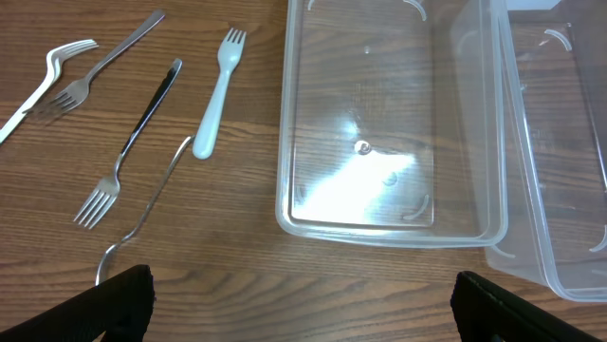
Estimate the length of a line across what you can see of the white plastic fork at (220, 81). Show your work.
Physical span ≈ 15.8 cm
Edge pixels: (198, 158), (236, 29)
Apparent span = sqrt((236 - 198)^2 + (158 - 29)^2) = 134 px
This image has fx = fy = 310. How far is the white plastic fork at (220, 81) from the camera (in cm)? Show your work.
Distance = focal length * physical span / apparent span = 310 * 15.8 / 134 = 36.6 cm
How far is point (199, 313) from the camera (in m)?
0.308
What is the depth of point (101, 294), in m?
0.073
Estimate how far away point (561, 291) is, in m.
0.233
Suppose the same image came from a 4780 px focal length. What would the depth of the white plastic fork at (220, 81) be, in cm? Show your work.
Distance = focal length * physical span / apparent span = 4780 * 15.8 / 134 = 563.6 cm
